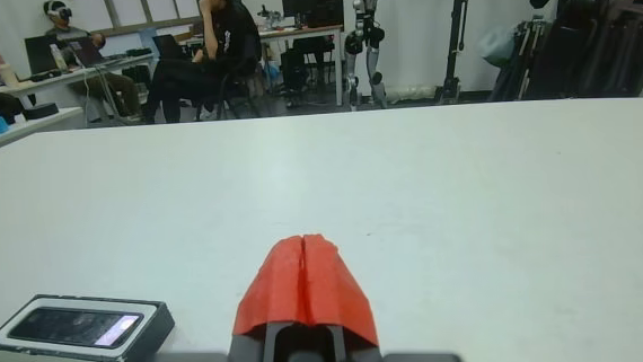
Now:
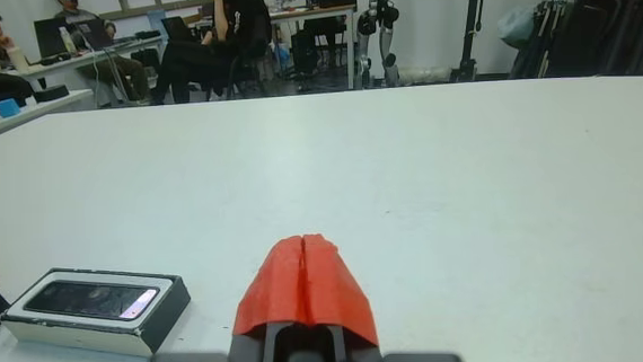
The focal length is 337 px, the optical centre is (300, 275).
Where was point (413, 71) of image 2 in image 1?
[399, 89]
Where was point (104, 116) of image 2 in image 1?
[95, 135]
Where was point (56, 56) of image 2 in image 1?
[47, 73]
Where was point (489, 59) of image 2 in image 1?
[472, 77]
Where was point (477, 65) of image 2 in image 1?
[461, 83]
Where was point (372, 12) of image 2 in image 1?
[359, 33]
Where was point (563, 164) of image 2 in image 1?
[537, 187]
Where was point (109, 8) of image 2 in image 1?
[101, 25]
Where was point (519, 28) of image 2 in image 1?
[500, 48]
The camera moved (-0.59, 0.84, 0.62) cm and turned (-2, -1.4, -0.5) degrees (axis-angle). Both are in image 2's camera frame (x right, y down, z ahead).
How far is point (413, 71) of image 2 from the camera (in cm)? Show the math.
Match in image 1: (399, 89)
Lens distortion: small
Corrected for the turn = (399, 89) rotated by (2, 1.4, 0.5) degrees = (412, 73)
Parallax in y = 73 - 71 = 2 px, too small to triangulate
Depth ~ 301.6 cm
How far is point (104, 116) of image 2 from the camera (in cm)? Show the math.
Match in image 1: (95, 135)
Lens distortion: small
Corrected for the turn = (95, 135) rotated by (2, 1.4, 0.5) degrees = (104, 121)
Parallax in y = 121 - 116 = 5 px, too small to triangulate
Depth ~ 71.1 cm
